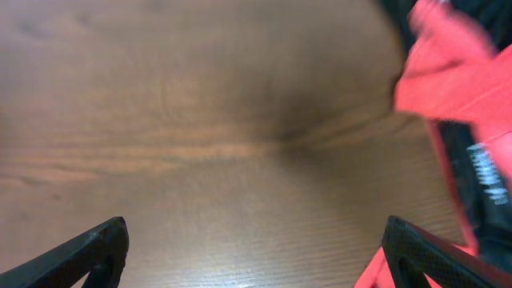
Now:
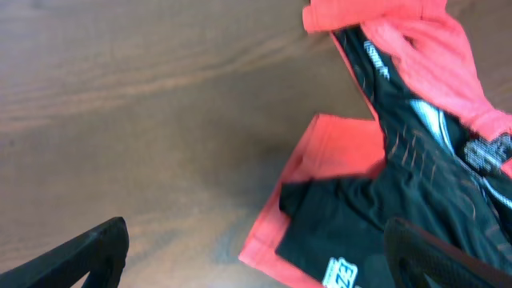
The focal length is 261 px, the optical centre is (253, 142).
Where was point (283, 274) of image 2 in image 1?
out of view
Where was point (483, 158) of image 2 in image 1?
out of view
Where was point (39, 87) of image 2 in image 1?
[84, 130]
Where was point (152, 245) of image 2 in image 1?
out of view
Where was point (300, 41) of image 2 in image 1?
[385, 118]
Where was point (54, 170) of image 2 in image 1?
hidden
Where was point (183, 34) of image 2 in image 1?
[247, 86]
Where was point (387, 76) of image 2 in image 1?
[499, 202]
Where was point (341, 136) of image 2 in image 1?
hidden
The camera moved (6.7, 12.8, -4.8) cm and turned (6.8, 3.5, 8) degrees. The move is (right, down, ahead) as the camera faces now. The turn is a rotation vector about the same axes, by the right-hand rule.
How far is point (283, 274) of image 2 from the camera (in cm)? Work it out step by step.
Same point in image 1: out of view, so can't triangulate
Depth ≈ 23.8 cm
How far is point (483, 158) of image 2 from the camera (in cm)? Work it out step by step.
Same point in image 1: out of view, so can't triangulate
Depth ≈ 22.4 cm
